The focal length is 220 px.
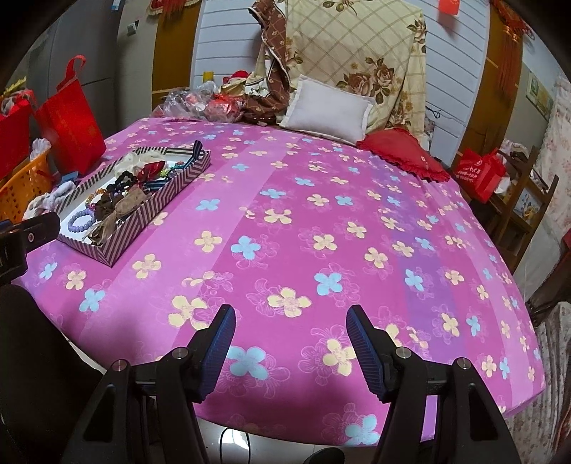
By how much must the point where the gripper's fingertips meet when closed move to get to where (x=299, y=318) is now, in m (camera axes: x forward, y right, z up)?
(0.099, 0.011, -0.034)

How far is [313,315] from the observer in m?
0.23

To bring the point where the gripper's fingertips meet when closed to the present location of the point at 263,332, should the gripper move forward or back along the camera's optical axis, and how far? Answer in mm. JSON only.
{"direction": "forward", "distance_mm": 82}

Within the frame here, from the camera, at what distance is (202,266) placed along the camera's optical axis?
0.841 ft

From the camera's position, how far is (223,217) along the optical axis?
1.078 ft

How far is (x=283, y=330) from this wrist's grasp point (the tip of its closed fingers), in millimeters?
97

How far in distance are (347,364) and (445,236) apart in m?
0.40

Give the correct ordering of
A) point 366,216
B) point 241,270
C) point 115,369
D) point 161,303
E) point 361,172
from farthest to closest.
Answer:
point 361,172 → point 366,216 → point 241,270 → point 161,303 → point 115,369

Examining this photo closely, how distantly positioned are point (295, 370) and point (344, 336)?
0.219ft

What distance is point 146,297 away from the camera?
210 mm

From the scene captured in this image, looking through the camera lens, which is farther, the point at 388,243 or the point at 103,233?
the point at 388,243

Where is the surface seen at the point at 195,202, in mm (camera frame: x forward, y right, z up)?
(348, -159, 88)

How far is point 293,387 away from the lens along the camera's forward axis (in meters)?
0.17

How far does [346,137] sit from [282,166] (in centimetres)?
60.3

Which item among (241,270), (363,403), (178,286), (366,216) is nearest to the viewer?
(363,403)

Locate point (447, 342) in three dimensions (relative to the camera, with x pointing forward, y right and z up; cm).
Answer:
(22.1, 21.5, -12.1)

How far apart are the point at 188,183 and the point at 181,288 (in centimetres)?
24.6

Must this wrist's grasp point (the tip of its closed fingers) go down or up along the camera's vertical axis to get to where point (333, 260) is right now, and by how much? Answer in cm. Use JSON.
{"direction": "up", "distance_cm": 2.7}

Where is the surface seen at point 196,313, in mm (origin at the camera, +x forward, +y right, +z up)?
(211, -96, -63)

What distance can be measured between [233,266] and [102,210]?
0.26m

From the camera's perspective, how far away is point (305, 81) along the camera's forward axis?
92.5cm

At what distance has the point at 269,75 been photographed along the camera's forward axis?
32.88 inches

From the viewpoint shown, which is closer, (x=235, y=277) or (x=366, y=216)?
(x=235, y=277)

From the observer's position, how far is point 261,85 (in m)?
0.91

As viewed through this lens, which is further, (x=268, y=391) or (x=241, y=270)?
(x=241, y=270)

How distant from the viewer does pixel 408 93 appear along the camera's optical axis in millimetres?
775

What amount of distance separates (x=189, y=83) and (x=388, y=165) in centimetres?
130.0
